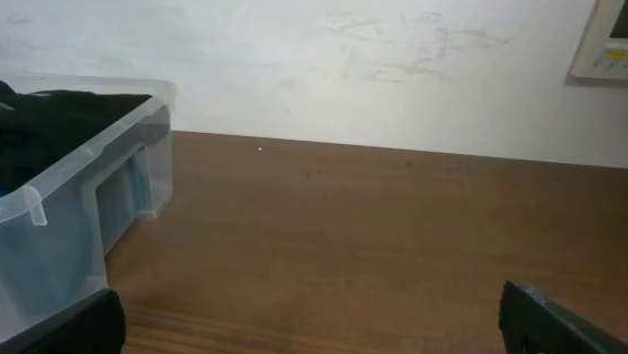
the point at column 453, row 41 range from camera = 539mm
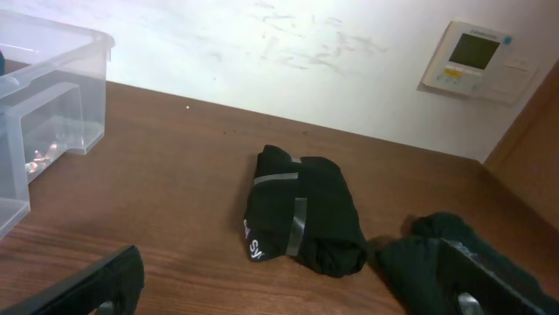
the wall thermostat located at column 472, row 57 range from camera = 551mm
